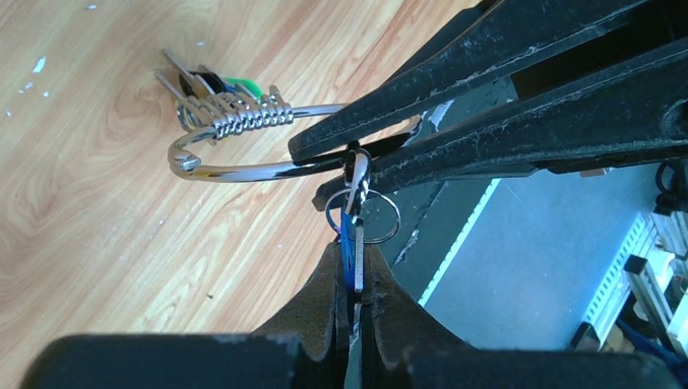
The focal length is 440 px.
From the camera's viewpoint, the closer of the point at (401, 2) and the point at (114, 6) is the point at (114, 6).
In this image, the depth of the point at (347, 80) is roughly 313mm.
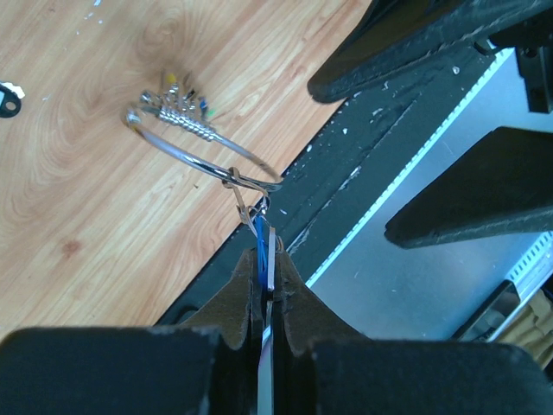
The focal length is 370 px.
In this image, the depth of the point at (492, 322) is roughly 656mm.
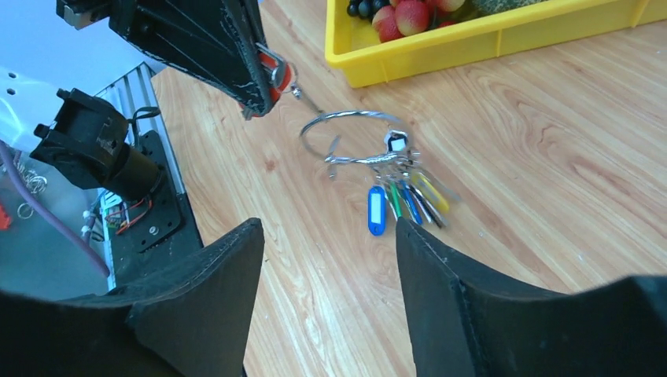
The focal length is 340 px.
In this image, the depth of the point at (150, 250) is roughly 413mm.
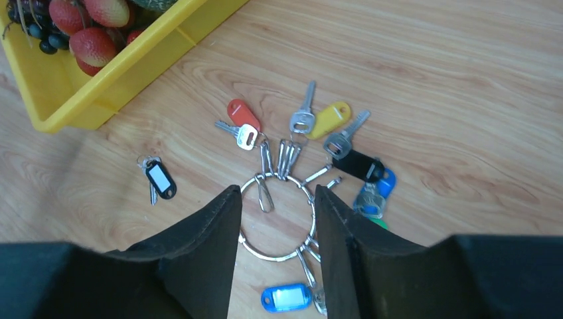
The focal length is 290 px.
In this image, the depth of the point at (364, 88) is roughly 267mm.
